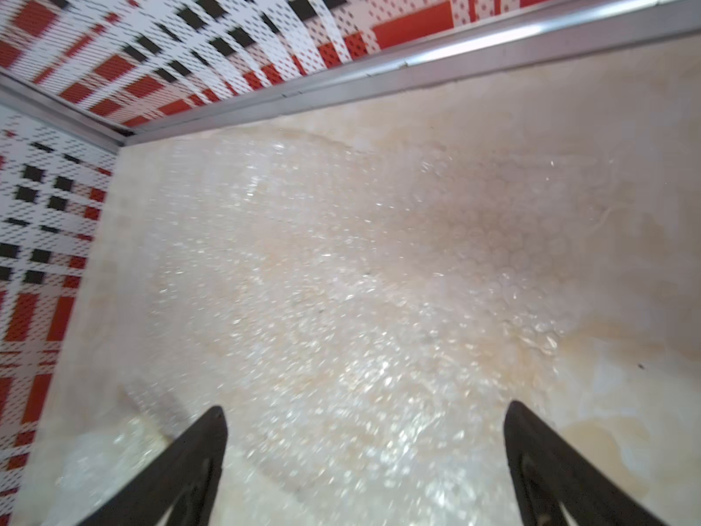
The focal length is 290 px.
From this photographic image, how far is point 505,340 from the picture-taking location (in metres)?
0.161

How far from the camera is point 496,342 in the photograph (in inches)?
6.43

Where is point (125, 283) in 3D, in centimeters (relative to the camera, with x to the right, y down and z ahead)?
(-28.3, 2.4, 37.6)

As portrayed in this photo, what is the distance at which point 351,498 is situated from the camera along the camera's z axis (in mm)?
181

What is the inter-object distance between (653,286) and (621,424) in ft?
0.203

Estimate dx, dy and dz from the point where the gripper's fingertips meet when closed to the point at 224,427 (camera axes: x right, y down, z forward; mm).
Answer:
(-43, 0, 1)

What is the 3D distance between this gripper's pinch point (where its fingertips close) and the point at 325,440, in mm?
120

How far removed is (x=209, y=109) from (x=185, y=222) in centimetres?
15.4

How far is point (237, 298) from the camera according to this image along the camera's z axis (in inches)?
10.56

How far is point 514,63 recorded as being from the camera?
0.199 meters

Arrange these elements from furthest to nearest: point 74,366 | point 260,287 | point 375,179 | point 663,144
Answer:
point 74,366
point 260,287
point 375,179
point 663,144

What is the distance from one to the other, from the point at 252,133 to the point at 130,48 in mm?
171

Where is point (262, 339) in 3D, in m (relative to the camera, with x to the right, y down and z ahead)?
(-0.072, 0.058, 0.243)

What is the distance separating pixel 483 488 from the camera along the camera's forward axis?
0.151 meters

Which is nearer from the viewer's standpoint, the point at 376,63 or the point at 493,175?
the point at 493,175

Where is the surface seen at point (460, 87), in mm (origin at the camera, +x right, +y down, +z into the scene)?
(80, -119, 211)

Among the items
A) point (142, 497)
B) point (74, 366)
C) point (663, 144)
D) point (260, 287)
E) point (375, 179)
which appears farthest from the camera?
point (74, 366)

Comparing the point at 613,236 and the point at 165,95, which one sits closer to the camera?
the point at 613,236

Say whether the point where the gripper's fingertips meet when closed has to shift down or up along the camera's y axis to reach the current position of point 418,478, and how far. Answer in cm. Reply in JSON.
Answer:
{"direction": "down", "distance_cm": 6.4}

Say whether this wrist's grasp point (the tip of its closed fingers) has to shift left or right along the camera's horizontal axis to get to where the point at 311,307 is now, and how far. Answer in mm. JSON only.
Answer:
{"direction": "left", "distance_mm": 32}

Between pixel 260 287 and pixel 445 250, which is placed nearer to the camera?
pixel 445 250

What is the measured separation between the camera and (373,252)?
0.698ft

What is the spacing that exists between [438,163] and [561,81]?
0.277 ft

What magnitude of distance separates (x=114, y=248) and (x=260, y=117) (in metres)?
0.281

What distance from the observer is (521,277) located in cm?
16.5

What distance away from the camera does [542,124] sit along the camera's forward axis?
0.178 metres

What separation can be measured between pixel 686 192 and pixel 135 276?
48.8 centimetres
